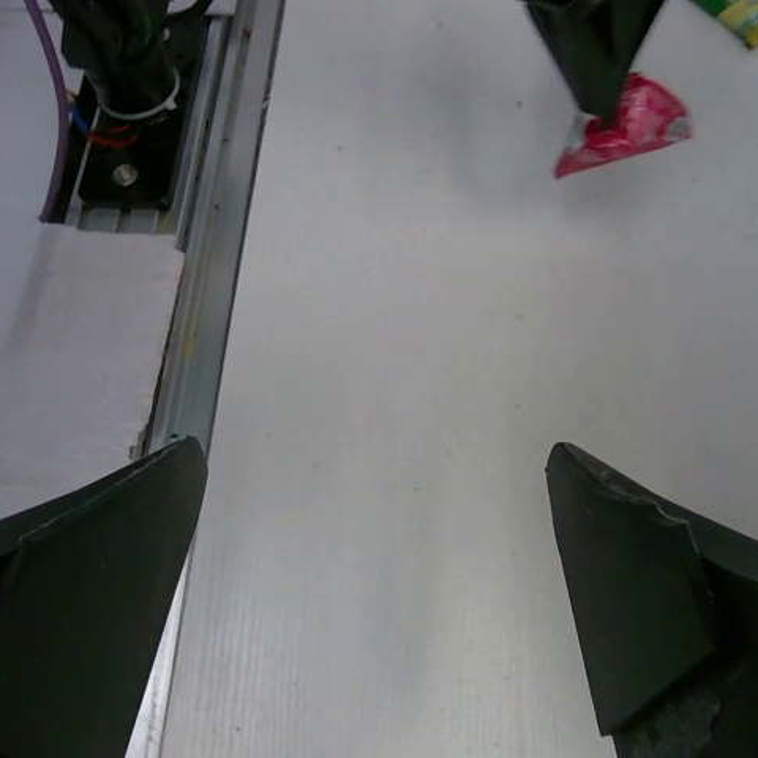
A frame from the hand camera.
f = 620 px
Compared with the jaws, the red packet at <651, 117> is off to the right.
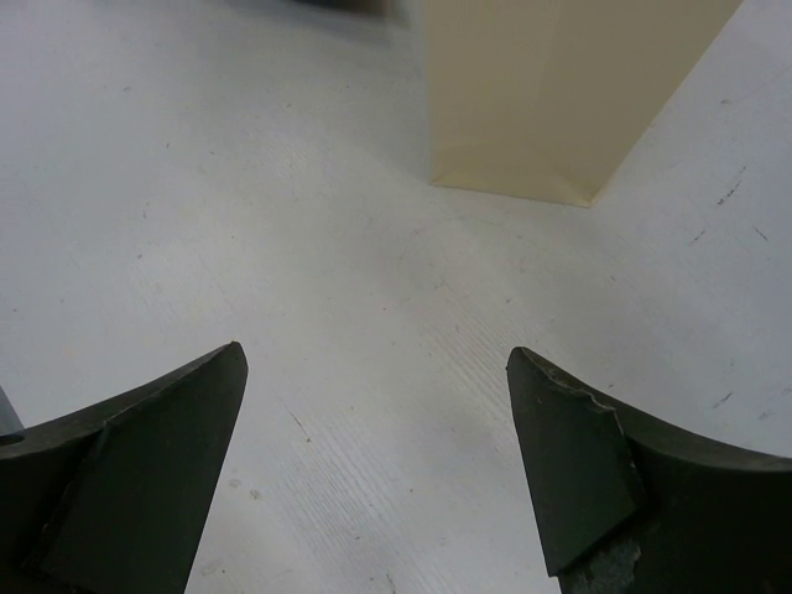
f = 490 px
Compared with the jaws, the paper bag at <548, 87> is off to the right.
